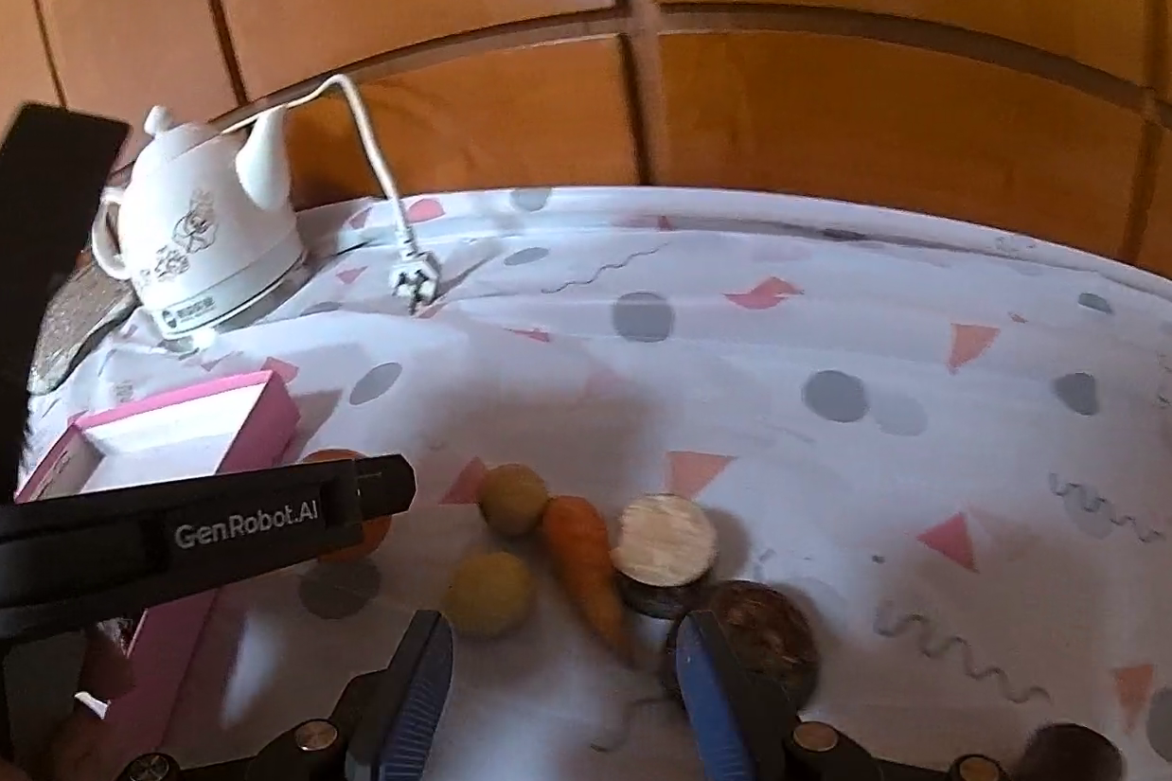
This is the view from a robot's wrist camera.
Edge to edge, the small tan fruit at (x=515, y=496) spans 0.9 inches.
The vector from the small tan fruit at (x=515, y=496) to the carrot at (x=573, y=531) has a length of 0.9 inches.
